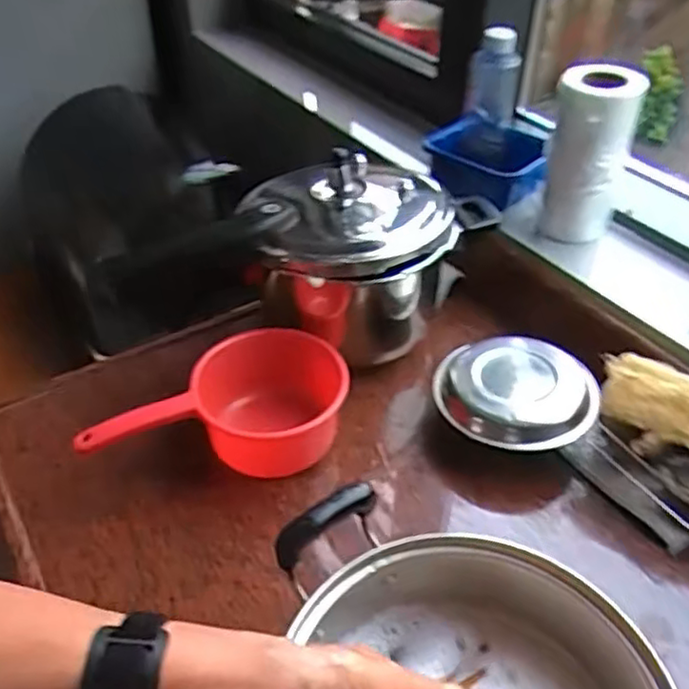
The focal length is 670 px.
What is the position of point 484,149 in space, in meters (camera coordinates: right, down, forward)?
(0.182, -0.253, 0.874)

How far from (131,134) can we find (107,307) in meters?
0.305

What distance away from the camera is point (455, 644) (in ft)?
1.554

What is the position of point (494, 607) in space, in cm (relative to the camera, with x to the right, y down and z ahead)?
(10.3, 18.1, 46.4)

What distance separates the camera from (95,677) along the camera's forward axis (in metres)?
0.315

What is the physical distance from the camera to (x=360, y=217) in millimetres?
730

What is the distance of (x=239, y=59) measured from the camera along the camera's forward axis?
1.179m

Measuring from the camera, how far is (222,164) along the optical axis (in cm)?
105.1

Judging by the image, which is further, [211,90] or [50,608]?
[211,90]

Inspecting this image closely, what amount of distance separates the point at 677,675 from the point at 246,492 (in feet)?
1.241

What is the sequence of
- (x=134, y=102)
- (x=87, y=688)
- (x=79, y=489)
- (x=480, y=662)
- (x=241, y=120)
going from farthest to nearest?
(x=134, y=102)
(x=241, y=120)
(x=79, y=489)
(x=480, y=662)
(x=87, y=688)

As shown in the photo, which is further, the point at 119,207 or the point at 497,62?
the point at 119,207

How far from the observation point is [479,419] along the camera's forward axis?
651 mm

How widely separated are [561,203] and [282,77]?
0.657 m

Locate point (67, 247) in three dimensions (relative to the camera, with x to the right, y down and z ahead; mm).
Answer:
(-599, -209, 1455)

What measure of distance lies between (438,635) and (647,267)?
55.9 cm

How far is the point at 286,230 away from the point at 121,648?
1.399ft

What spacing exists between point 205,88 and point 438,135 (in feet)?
1.397

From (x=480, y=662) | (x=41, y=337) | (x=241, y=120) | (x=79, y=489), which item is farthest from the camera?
(x=41, y=337)

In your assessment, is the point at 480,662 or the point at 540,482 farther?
the point at 540,482

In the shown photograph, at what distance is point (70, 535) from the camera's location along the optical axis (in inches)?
23.45

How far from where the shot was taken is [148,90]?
48.19 inches

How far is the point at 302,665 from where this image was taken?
1.106 ft
